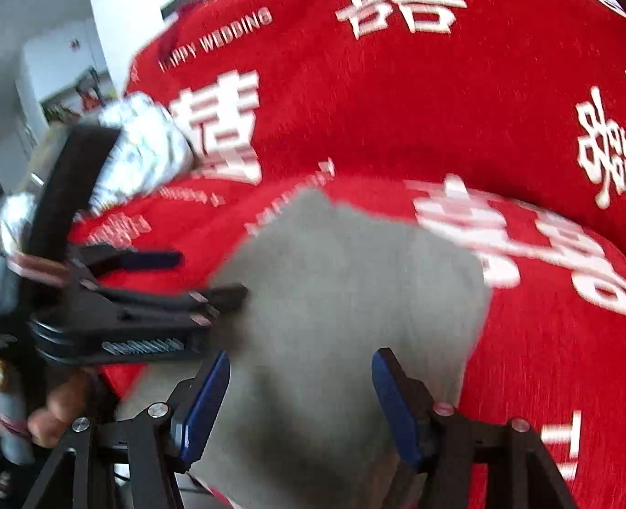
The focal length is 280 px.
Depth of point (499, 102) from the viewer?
32.9 cm.
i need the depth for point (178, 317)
11.9 cm.
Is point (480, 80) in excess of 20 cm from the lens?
Yes.
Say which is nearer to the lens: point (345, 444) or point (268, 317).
Point (345, 444).
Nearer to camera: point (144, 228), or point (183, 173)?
Point (144, 228).
